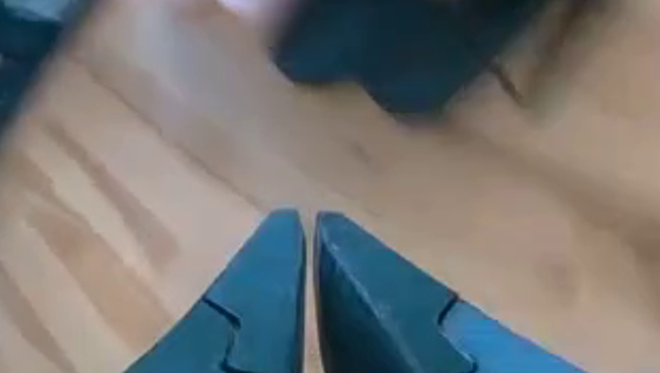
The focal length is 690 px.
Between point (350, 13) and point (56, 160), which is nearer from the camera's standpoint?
point (350, 13)

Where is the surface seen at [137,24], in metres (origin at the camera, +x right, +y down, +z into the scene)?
(-0.178, -0.149, 0.613)

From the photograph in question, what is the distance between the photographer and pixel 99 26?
642 mm

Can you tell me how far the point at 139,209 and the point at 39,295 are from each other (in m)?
0.12

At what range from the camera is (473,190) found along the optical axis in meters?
0.42

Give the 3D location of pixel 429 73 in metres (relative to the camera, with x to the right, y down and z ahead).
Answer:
(0.059, -0.069, 0.425)

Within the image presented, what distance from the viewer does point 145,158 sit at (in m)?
0.56

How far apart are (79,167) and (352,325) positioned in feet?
1.83

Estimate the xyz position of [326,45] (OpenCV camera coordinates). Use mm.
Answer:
(-3, -95, 463)

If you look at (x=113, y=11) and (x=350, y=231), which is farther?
(x=113, y=11)

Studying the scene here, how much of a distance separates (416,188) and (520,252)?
0.242 ft

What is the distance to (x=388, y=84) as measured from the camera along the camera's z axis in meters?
0.43

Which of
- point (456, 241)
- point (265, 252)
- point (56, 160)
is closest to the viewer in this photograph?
point (265, 252)

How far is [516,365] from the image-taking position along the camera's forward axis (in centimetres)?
6.5

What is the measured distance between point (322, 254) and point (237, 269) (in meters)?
0.02

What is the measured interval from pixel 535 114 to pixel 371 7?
0.410 ft

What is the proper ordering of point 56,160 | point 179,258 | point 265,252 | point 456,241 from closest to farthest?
point 265,252 → point 456,241 → point 179,258 → point 56,160

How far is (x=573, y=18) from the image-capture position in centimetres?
41.8

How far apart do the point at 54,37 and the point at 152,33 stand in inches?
5.05

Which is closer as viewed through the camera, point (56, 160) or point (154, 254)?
point (154, 254)

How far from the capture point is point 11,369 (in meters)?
0.56

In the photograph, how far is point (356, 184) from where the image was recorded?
1.508 ft

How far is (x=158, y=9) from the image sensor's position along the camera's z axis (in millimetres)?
604
